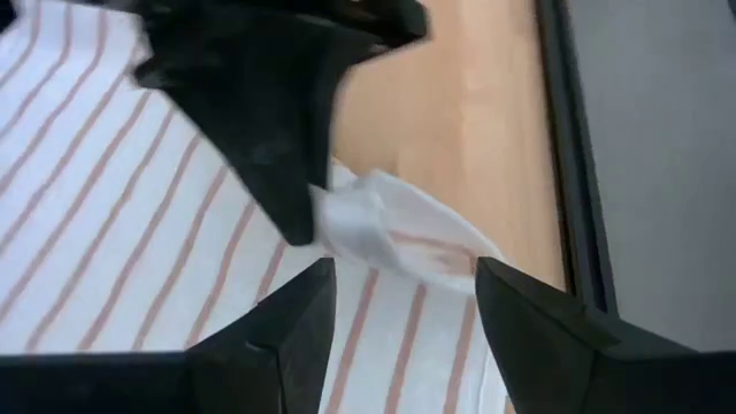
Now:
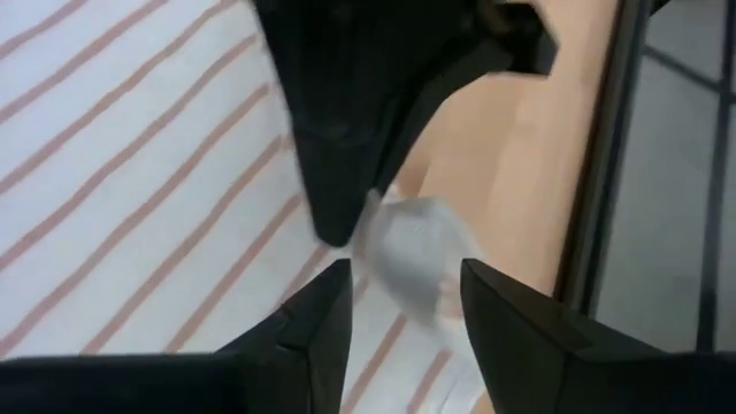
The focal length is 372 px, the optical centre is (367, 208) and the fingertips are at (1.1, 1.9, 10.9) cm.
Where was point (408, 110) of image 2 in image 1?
[309, 111]
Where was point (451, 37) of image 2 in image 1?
[310, 37]
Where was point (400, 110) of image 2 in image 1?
[302, 113]
